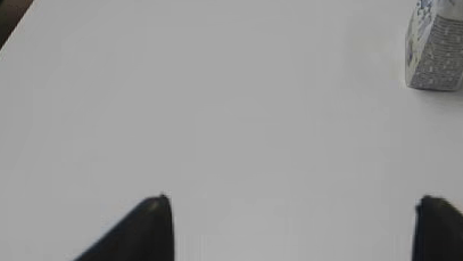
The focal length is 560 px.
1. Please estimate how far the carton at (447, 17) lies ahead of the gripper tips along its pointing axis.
28.2cm
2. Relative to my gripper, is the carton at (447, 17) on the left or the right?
right
